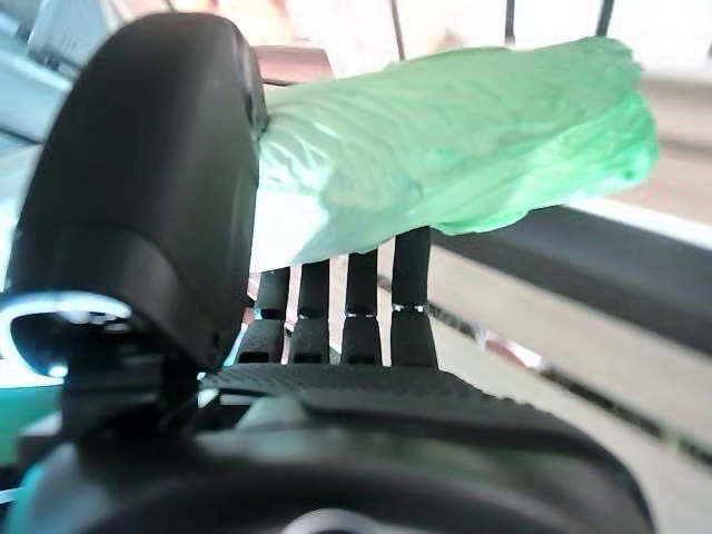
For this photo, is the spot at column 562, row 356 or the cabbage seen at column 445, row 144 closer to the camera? cabbage seen at column 445, row 144
